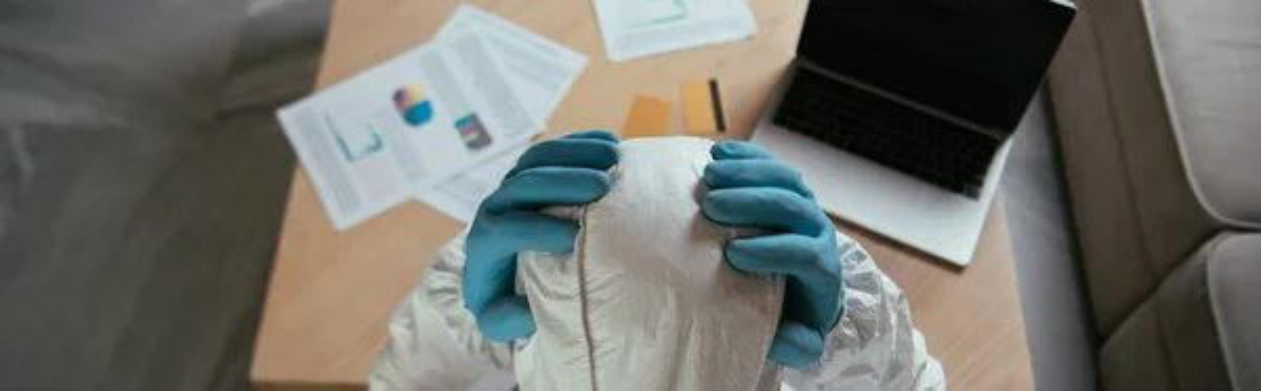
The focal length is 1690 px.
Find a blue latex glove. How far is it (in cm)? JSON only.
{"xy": [782, 247], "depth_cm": 141.6}
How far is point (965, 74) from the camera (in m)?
1.95
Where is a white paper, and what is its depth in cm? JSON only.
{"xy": [406, 127], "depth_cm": 200.3}
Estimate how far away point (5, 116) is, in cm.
252.2
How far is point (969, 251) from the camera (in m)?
1.91
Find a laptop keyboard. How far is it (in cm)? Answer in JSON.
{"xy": [887, 133], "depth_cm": 198.9}
